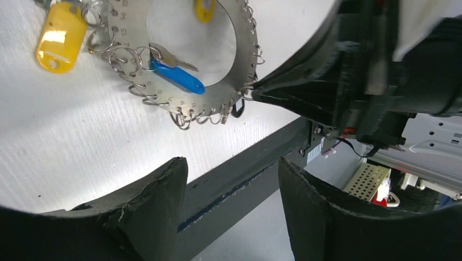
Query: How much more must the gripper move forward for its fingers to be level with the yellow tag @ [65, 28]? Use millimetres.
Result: Approximately 79 mm.
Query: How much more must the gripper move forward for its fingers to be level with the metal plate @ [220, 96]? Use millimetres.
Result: Approximately 92 mm.
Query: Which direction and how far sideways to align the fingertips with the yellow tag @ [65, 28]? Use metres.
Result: Left 0.117 m.
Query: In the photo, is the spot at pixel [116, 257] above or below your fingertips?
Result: Below.
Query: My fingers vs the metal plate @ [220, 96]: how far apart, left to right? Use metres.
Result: Left 0.012 m.
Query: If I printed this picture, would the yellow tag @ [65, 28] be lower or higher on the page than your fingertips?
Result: Higher.
